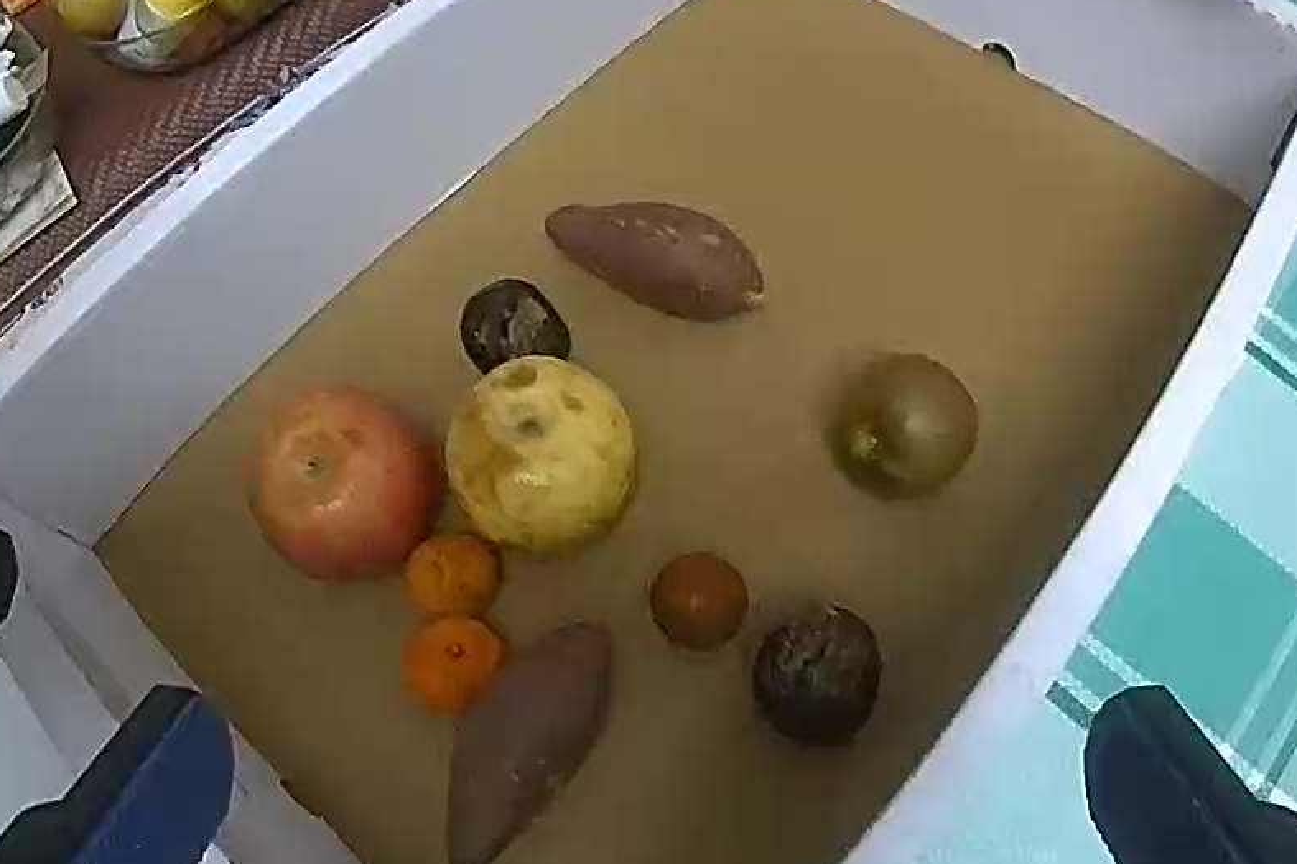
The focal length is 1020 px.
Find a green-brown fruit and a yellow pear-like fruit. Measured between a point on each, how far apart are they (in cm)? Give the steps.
Green-brown fruit: pixel (904, 422), depth ≈ 32.2 cm
Yellow pear-like fruit: pixel (543, 456), depth ≈ 31.6 cm
Offset across the image ≈ 11.6 cm
Depth offset = 32.2 - 31.6 = 0.6 cm
Straight-line distance = √(offset across the image² + depth offset²) = √(11.6² + 0.6²) = 11.6 cm
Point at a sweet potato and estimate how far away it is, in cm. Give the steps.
Location: (525, 743)
Opposite edges: (471, 703), (570, 782)
Size in the image = √((570 - 471)² + (782 - 703)²) = 127 px
Physical size ≈ 3.9 cm
Depth = focal length × physical size / size in the image = 1020 × 3.9 / 127 = 31.3 cm
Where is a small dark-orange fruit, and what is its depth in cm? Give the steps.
Location: (698, 599)
Opposite edges: (649, 602), (749, 602)
Size in the image = 749 - 649 = 100 px
Physical size ≈ 3.2 cm
Depth = focal length × physical size / size in the image = 1020 × 3.2 / 100 = 32.6 cm
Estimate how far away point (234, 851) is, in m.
0.23
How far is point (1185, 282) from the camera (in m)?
0.39
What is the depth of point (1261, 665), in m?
0.31
